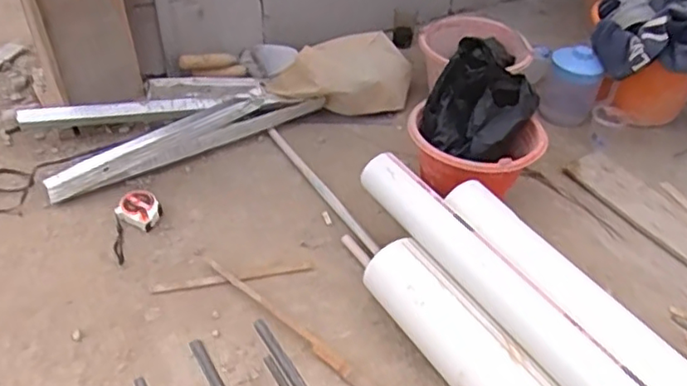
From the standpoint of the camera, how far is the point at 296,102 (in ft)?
4.64

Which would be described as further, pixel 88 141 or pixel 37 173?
pixel 88 141

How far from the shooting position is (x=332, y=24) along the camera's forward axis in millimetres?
1710

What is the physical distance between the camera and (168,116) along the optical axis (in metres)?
1.43

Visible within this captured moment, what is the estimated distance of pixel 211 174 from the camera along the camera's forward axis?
4.348 feet

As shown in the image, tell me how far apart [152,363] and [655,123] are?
1295 mm

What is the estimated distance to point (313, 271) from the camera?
1090mm

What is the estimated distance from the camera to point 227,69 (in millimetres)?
1568

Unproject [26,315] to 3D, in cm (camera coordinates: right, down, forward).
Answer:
(-53.1, 20.5, 101.0)

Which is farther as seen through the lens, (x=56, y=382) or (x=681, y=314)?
(x=681, y=314)

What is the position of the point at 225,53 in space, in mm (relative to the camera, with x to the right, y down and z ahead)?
(-311, -367, 1587)

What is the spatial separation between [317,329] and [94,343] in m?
0.36

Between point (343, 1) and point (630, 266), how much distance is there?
3.332ft

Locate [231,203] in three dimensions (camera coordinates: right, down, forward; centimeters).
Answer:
(-23.0, 2.1, 123.6)

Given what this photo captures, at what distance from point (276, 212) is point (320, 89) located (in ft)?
1.10

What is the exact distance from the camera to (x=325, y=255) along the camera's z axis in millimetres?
1124

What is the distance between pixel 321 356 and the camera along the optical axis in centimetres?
94.5

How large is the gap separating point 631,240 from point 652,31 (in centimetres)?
45.7

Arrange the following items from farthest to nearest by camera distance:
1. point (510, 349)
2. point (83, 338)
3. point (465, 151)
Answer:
point (465, 151) > point (83, 338) > point (510, 349)

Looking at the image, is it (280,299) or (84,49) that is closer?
(280,299)

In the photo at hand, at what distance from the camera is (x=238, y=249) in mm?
1122

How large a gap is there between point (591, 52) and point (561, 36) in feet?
2.00

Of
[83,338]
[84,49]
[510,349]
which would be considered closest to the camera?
[510,349]
